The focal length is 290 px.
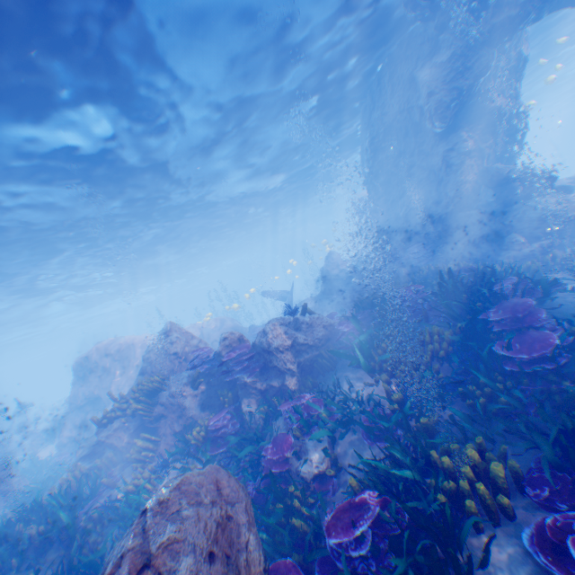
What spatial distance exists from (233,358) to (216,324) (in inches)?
487

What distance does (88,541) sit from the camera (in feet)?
24.5

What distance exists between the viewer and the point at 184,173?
17328 millimetres

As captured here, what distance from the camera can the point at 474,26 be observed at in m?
11.7

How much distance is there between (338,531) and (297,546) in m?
1.89

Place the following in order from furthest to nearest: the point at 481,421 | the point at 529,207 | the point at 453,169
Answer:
the point at 453,169 > the point at 529,207 > the point at 481,421

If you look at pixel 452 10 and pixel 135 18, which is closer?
pixel 135 18

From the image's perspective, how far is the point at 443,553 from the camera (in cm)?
397

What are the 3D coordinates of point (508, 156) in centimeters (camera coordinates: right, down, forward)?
(1280, -759, 1669)

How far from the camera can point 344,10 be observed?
425 inches

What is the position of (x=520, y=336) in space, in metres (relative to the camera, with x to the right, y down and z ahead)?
(5.13, 1.08, 6.32)

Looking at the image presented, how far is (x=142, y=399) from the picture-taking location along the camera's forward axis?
9.78m

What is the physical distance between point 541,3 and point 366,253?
14.8 m

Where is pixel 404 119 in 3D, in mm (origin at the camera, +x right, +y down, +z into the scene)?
(6627, -9471, 16250)

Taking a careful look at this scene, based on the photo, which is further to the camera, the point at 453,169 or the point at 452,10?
the point at 453,169

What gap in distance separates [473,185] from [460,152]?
1.85 m

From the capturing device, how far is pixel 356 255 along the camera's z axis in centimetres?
2917

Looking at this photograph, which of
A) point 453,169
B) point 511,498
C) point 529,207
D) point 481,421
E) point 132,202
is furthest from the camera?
point 132,202

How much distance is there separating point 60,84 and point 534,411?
14889 mm

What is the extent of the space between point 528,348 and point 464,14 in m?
13.6

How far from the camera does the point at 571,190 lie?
12969 mm

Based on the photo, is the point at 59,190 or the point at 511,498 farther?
the point at 59,190

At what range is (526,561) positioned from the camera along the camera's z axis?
11.6ft
